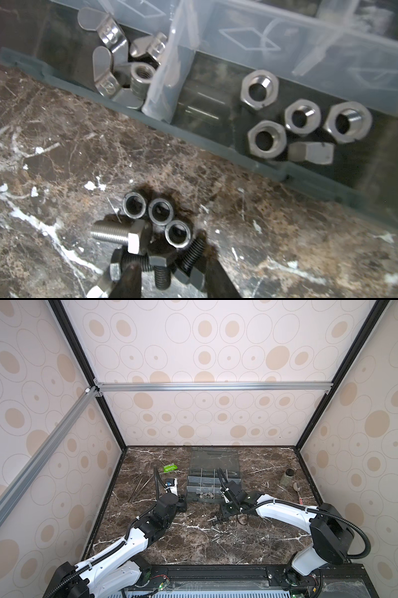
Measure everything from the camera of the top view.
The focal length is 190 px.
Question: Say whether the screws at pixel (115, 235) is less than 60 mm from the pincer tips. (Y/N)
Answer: N

